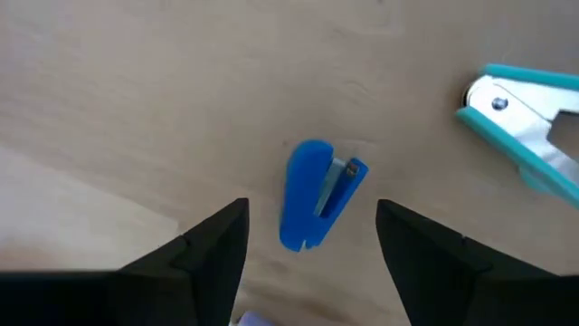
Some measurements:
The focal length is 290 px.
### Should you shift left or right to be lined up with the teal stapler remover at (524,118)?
right

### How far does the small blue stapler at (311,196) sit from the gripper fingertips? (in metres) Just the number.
0.011

